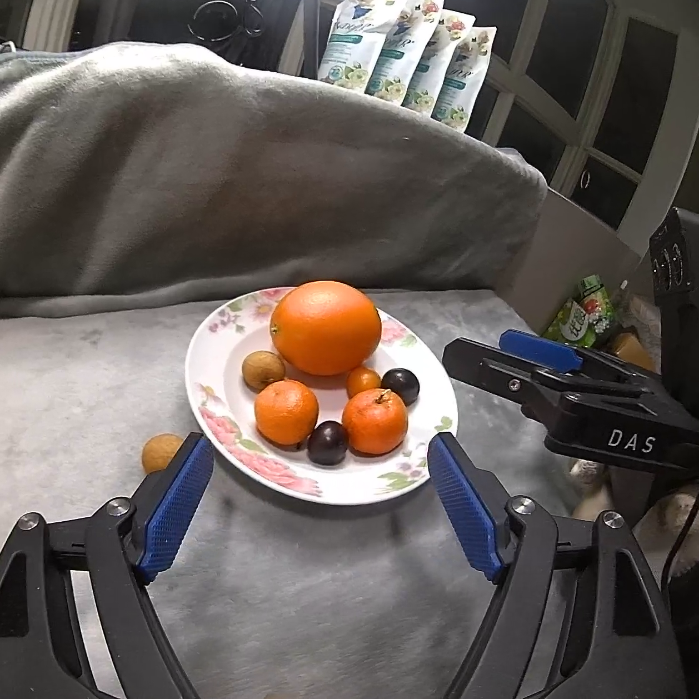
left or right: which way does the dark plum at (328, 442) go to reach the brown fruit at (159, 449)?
left

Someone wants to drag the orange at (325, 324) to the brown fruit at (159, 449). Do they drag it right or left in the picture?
left

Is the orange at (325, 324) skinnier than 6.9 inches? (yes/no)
Yes.

